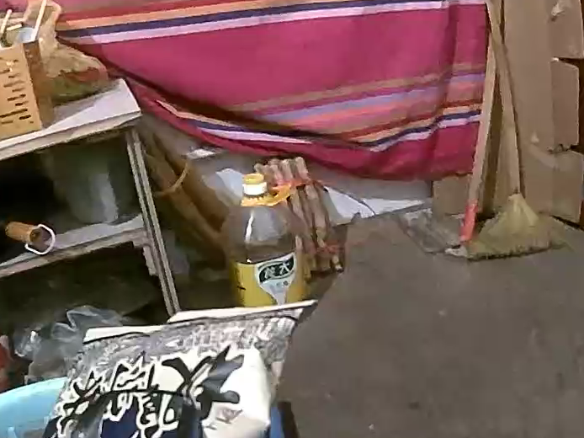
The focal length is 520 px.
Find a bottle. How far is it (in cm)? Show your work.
Pixel: (265, 233)
Edge pixels: (226, 243), (303, 234)
Apparent size = sqrt((303 - 226)**2 + (243 - 234)**2) = 78 px
Real size ~ 16.4 cm
Depth = focal length * real size / apparent size = 520 * 16.4 / 78 = 109.3 cm
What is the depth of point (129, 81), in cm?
100.8
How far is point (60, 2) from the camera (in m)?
0.87
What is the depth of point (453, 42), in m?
1.17
